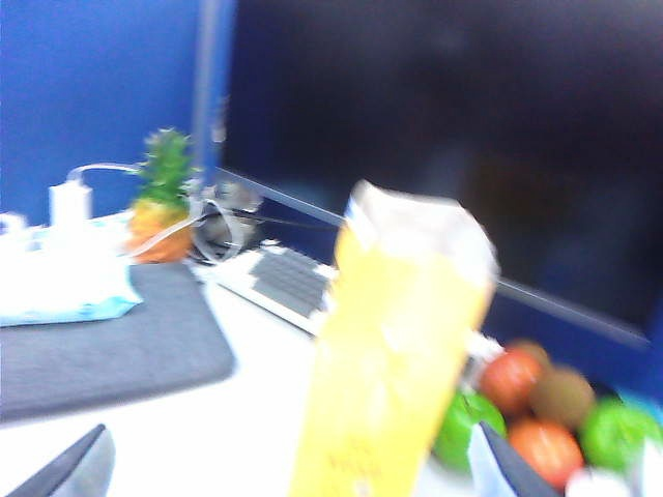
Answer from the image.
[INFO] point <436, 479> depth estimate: 0.495 m
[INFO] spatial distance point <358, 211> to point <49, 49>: 0.608 m
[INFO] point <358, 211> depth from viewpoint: 0.367 m
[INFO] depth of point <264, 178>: 0.708 m
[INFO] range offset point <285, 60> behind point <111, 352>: 0.093 m
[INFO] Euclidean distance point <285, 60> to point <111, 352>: 0.430 m
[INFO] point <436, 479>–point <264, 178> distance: 0.460 m
